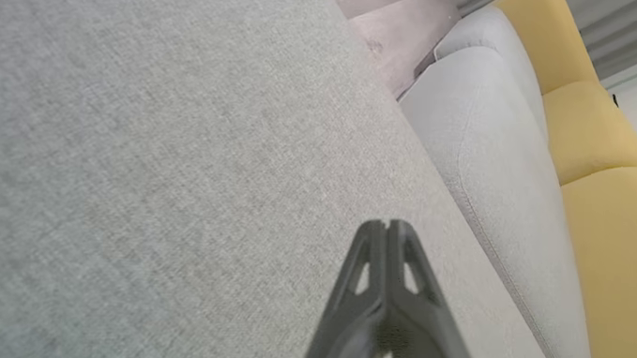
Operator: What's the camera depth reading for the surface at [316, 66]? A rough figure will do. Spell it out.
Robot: Two hundred eighty millimetres
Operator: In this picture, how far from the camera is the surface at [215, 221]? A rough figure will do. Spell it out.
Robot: One hundred sixty-eight millimetres
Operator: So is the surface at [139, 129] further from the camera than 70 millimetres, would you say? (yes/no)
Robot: Yes
